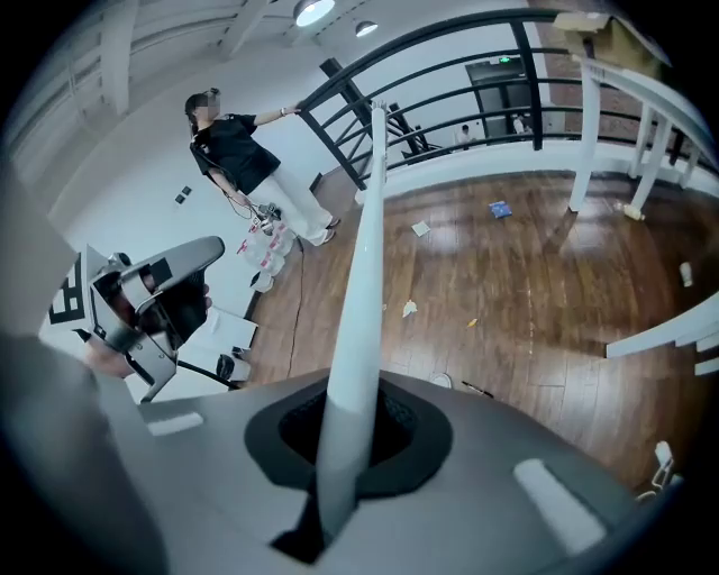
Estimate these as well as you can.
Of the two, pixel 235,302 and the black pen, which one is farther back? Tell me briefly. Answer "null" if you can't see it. Pixel 235,302.
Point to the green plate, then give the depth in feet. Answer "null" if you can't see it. null
